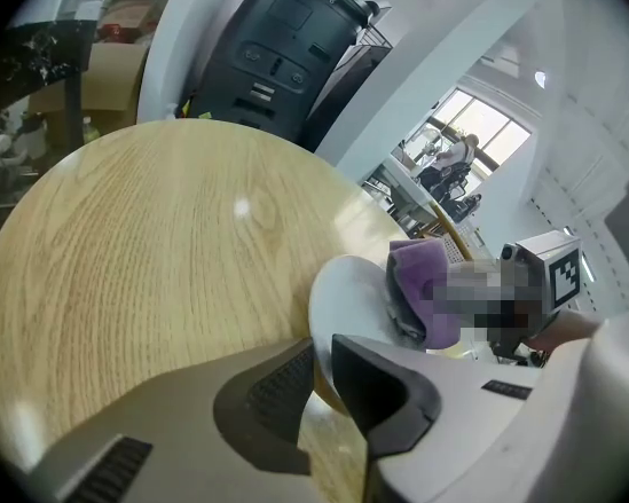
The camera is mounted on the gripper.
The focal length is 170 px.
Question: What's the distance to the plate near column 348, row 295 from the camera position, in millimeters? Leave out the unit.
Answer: 146

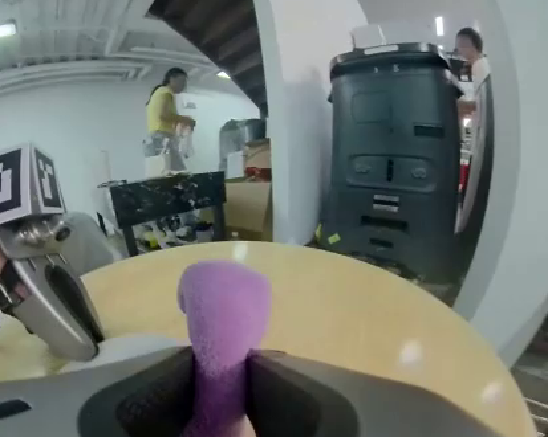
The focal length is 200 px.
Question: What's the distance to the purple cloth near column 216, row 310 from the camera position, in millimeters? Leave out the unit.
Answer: 89

